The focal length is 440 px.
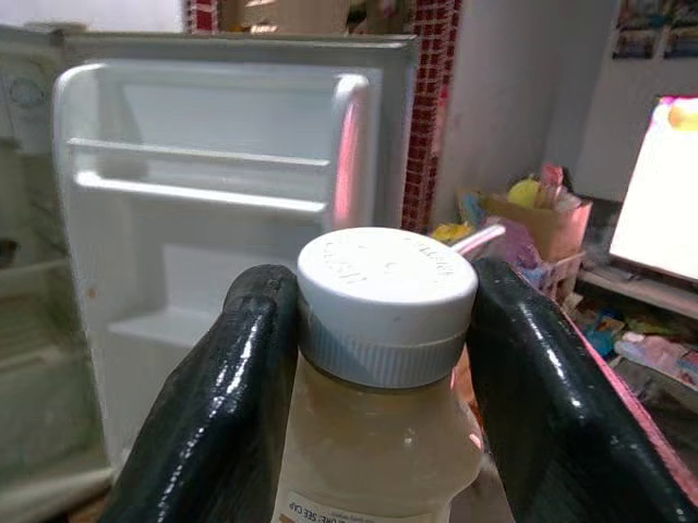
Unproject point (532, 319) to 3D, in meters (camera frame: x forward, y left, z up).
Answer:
(0.071, -0.030, -0.010)

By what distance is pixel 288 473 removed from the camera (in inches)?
3.67

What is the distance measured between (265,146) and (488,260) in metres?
0.456

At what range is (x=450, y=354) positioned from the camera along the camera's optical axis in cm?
8.6

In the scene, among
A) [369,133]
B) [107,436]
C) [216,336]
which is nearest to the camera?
[216,336]

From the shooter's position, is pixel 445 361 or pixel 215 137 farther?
pixel 215 137

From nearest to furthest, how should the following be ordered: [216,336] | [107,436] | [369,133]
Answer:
1. [216,336]
2. [369,133]
3. [107,436]

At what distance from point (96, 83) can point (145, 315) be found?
12.17 inches

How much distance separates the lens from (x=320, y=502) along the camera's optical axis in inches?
3.55

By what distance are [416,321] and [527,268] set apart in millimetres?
1606

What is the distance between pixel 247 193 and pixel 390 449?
0.419 m

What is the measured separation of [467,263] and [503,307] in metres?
0.018

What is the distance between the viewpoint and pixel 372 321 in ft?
0.253

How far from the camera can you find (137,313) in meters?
0.619

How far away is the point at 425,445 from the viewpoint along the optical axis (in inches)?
3.57

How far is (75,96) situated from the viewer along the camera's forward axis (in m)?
0.493

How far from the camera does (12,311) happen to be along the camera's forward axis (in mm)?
796

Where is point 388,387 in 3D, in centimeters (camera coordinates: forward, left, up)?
(8.3, -0.8, -2.4)

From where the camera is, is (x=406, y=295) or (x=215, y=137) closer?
(x=406, y=295)

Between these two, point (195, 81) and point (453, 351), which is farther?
point (195, 81)

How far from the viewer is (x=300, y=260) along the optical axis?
0.294 feet

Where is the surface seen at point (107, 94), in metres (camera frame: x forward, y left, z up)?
(0.521, 0.287, 0.195)

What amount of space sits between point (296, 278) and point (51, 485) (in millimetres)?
990
